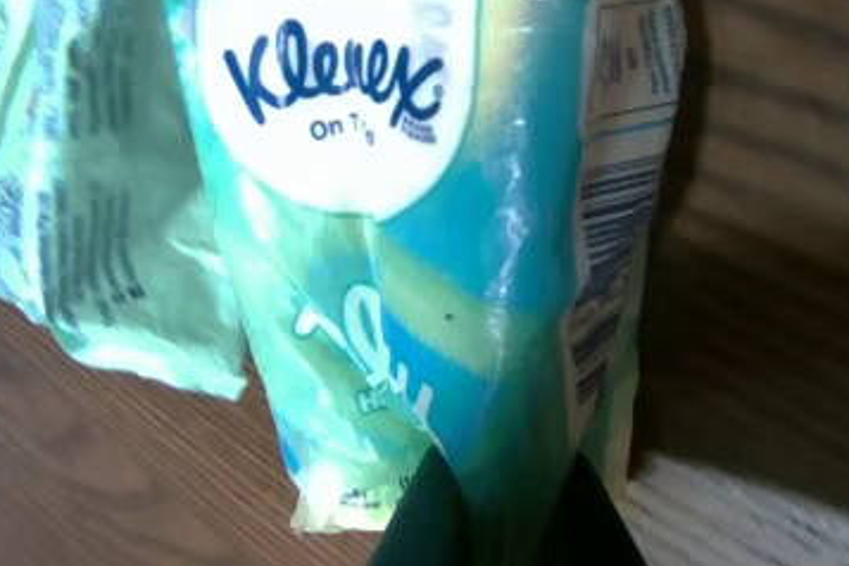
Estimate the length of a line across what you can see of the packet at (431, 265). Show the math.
Physical size ≈ 4.8 cm
Endpoints: (243, 309), (651, 215)
Size in the image = √((651 − 243)² + (309 − 215)²) = 419 px
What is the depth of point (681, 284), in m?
0.094
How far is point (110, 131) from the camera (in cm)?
9.6
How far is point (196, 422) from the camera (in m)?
0.167
